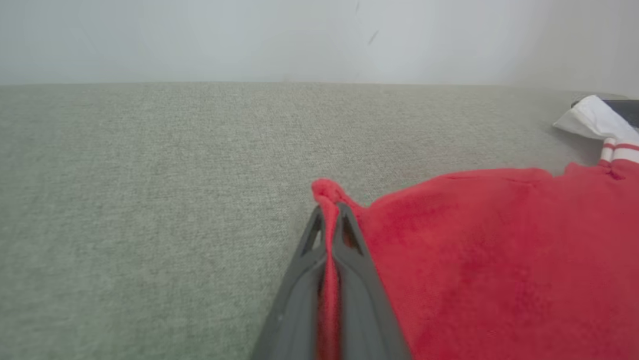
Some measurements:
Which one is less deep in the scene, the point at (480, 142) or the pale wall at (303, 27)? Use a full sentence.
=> Of the point at (480, 142) and the pale wall at (303, 27), the lower depth value goes to the point at (480, 142).
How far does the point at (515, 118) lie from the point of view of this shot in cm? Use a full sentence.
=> In this image, the depth of the point at (515, 118) is roughly 26.8 cm.
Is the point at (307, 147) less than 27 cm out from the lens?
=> yes
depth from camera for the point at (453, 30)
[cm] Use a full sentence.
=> The photo places the point at (453, 30) at a depth of 43.4 cm.
